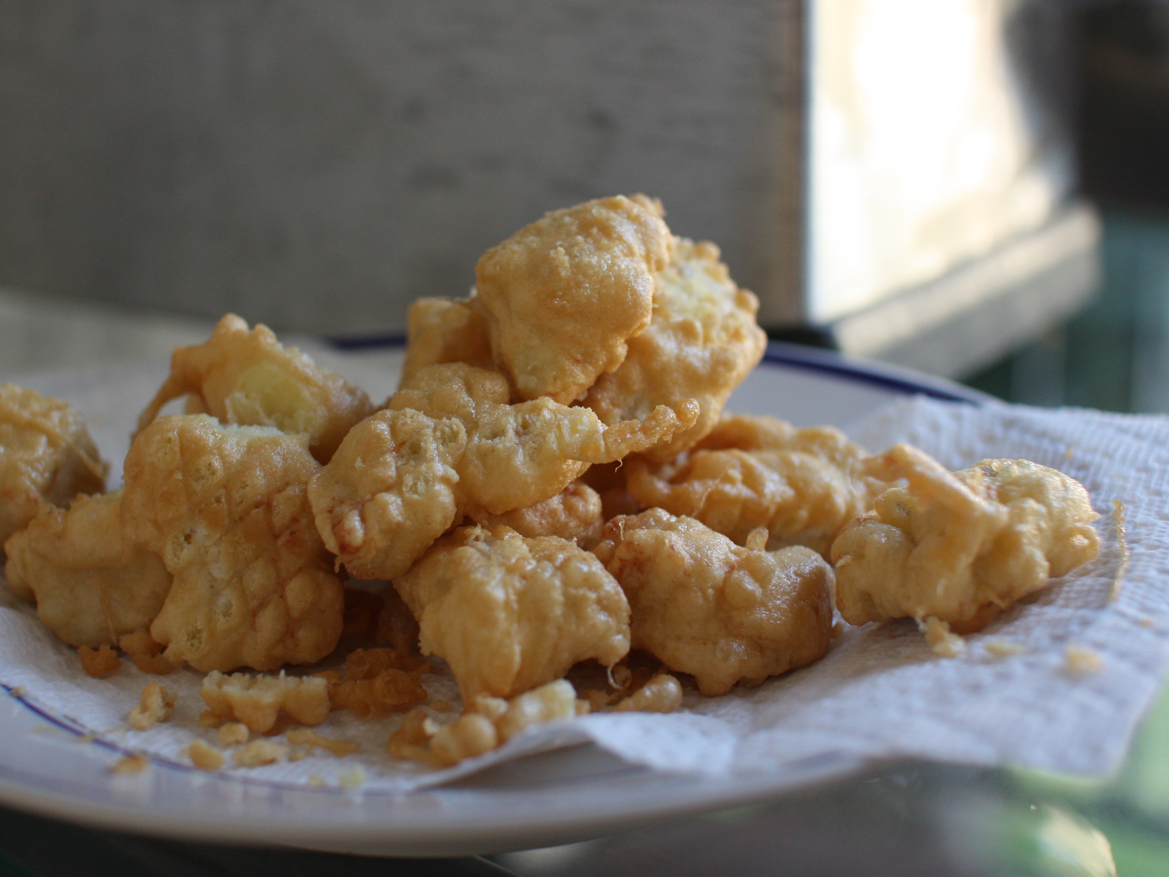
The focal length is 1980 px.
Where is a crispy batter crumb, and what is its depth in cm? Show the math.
Pixel: (267, 697)
Edge pixels: (200, 691), (330, 702)
Apparent span = √((330 − 200)² + (702 − 691)²) = 130 px
True span ≈ 2.0 cm
Distance = focal length × true span ÷ apparent span = 1980 × 2.0 ÷ 130 = 30.5 cm
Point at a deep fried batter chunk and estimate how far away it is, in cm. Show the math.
Pixel: (459, 462)
Edge pixels: (313, 509), (691, 403)
Apparent span = √((691 − 313)² + (509 − 403)²) = 393 px
True span ≈ 6.3 cm
Distance = focal length × true span ÷ apparent span = 1980 × 6.3 ÷ 393 = 31.7 cm
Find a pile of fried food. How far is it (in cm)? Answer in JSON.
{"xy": [493, 513], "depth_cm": 32.0}
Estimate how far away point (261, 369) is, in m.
0.343
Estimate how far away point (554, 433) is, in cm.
31.5
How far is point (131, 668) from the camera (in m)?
0.328
